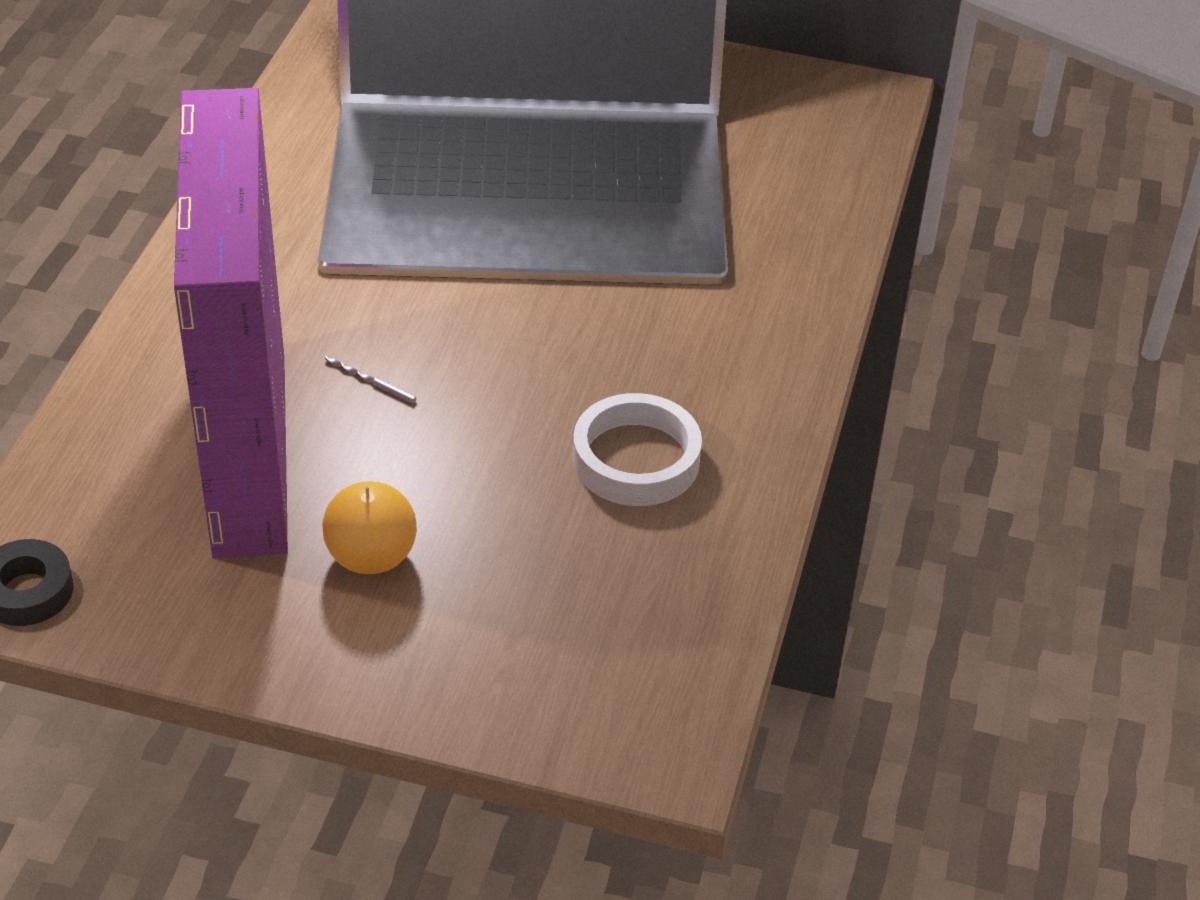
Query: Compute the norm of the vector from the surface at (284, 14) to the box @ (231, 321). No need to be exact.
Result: 237 centimeters
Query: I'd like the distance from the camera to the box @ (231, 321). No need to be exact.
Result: 137 centimeters
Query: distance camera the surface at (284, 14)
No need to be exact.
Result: 363 centimeters
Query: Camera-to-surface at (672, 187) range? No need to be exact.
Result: 183 centimeters
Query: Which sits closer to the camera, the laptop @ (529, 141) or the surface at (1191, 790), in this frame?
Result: the laptop @ (529, 141)
